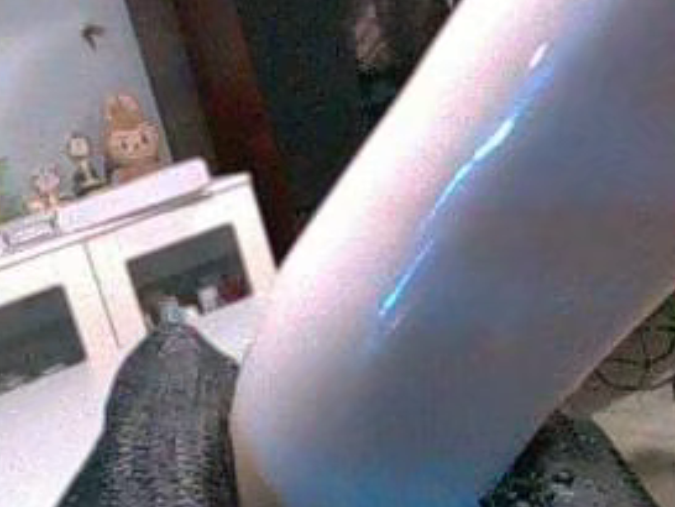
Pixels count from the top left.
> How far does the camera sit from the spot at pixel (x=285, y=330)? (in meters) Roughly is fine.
around 0.07 meters
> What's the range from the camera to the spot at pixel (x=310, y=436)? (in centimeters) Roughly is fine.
around 7 centimeters
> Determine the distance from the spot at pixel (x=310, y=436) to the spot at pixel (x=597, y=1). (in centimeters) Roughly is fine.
around 3 centimeters
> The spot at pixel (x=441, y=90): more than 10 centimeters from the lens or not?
nope
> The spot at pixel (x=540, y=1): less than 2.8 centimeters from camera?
nope
